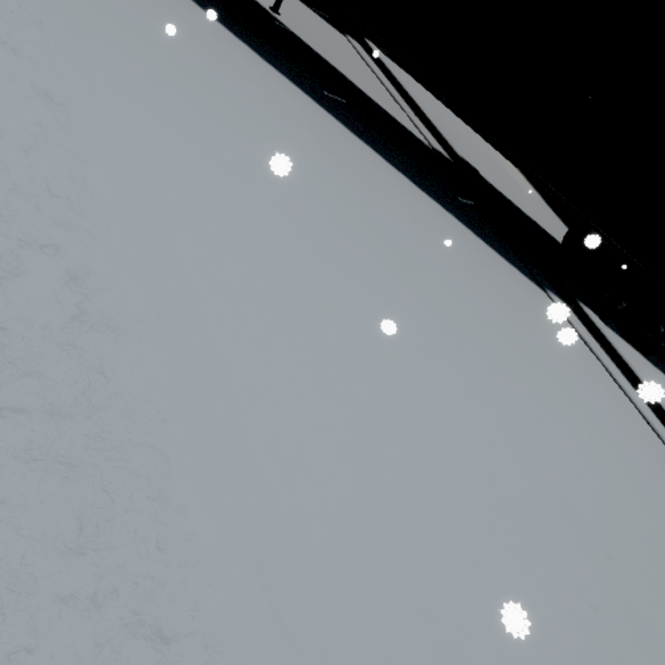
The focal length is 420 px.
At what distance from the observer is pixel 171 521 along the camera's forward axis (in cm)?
250

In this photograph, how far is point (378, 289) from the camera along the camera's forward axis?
542 cm

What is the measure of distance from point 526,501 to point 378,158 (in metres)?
6.24

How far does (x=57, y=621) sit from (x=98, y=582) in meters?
0.22

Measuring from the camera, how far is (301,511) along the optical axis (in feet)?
10.1

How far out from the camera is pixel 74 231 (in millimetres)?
3166

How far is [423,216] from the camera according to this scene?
7.71 meters

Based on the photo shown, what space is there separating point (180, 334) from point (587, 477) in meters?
5.43

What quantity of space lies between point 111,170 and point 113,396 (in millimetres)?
2415

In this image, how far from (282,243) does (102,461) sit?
122 inches

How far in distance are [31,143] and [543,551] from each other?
6.07 m

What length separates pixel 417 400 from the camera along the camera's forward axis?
4613 mm

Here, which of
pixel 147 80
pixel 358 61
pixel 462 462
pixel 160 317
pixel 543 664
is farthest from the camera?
pixel 358 61

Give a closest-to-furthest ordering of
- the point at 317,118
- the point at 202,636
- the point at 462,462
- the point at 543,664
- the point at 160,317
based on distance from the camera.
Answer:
1. the point at 202,636
2. the point at 160,317
3. the point at 543,664
4. the point at 462,462
5. the point at 317,118

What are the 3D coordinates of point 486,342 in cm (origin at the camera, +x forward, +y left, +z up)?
(634, -220, -14)

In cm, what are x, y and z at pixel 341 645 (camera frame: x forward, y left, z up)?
(275, -4, -200)

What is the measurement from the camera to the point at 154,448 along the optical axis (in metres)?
2.68

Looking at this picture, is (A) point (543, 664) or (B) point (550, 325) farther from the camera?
(B) point (550, 325)

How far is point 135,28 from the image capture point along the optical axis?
5.68 meters

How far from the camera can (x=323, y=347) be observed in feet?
13.9

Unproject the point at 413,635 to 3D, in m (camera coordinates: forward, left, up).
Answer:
(3.09, -0.56, -2.14)

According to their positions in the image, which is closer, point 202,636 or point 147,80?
point 202,636

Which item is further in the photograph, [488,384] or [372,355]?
[488,384]
